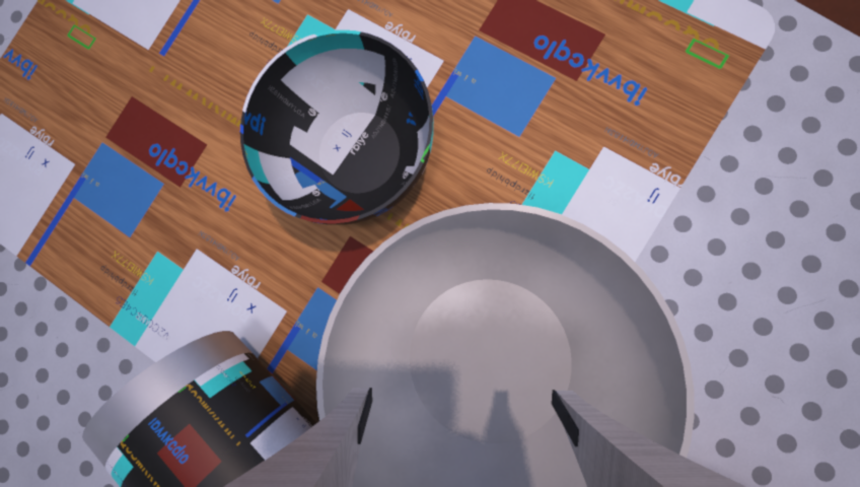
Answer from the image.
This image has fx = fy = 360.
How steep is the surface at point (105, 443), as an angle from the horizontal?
13°

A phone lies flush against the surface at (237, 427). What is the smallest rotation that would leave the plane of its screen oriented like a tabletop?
52°

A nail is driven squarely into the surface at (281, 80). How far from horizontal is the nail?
11°

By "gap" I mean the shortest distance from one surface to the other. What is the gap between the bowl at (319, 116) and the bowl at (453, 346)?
0.015 m

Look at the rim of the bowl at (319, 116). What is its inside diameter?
0.086 m

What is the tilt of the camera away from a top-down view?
8°

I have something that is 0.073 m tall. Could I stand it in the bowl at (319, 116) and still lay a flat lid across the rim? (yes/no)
No

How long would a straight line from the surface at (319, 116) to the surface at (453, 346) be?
0.142 m

